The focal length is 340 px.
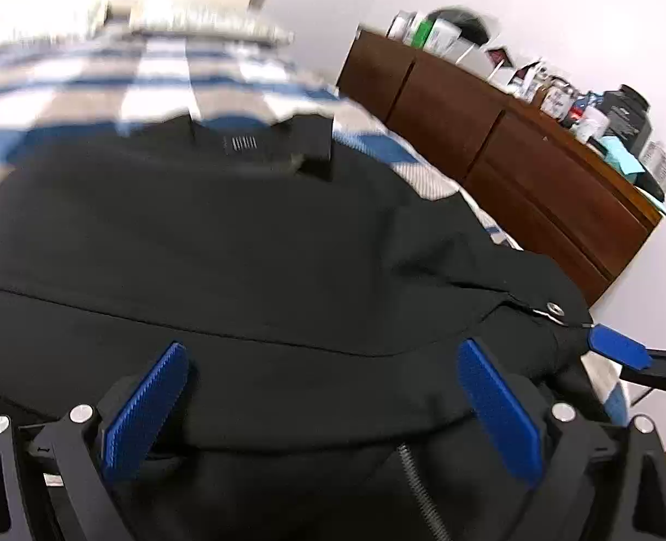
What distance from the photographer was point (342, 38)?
166.3 centimetres

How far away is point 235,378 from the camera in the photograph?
138 mm

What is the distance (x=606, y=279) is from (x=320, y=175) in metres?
0.69

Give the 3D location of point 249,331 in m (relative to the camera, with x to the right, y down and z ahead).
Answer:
(-0.040, 0.030, 0.157)

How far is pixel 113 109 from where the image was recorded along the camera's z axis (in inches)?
16.09

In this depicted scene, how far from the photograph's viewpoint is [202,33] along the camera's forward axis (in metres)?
0.96

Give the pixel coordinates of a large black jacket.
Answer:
(225, 239)

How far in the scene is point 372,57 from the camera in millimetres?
1088

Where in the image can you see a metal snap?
(554, 308)

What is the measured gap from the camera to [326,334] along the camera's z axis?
0.569ft

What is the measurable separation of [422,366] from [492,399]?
0.09m

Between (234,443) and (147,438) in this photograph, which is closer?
(147,438)

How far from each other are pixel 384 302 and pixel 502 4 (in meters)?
1.51

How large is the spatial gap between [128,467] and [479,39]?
4.526 ft

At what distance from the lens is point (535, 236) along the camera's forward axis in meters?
0.73

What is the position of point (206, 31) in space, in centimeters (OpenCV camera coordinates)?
(-46.9, -89.1, 96.4)

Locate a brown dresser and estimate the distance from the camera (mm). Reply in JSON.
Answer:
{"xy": [515, 157], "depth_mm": 738}

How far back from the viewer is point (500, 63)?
2.810 ft

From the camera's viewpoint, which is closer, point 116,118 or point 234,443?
point 234,443

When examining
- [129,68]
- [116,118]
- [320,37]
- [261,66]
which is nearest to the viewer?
[116,118]
